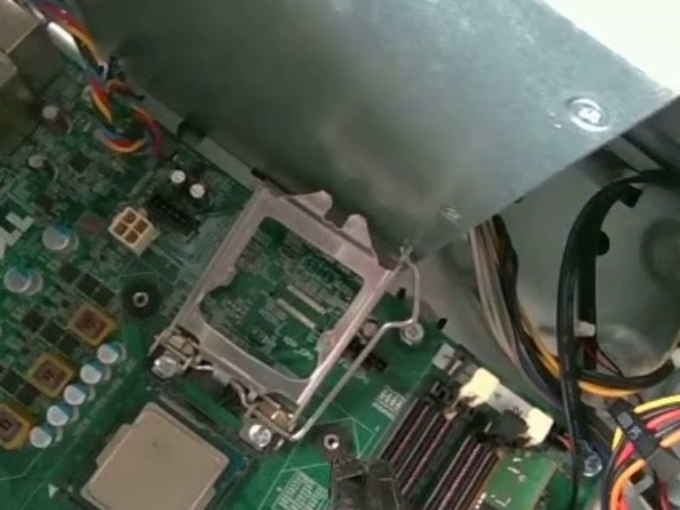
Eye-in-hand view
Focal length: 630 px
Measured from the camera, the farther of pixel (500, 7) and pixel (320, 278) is pixel (320, 278).
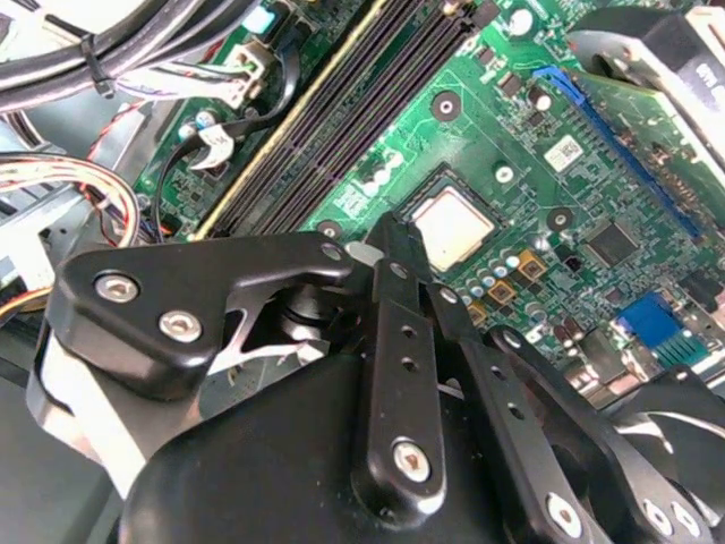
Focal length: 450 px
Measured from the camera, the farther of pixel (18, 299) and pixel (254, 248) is pixel (18, 299).
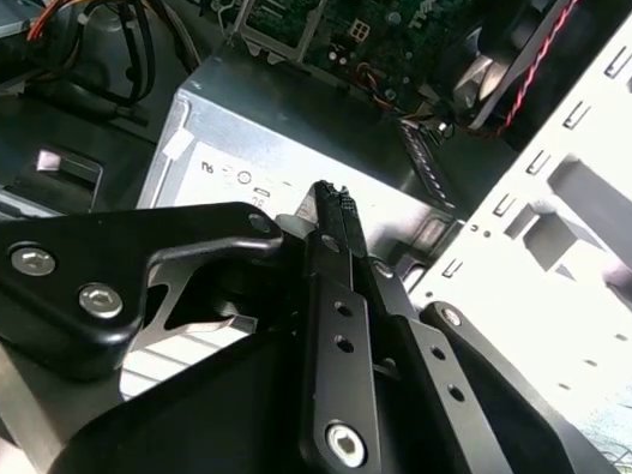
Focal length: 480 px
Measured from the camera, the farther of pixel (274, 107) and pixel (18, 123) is pixel (18, 123).
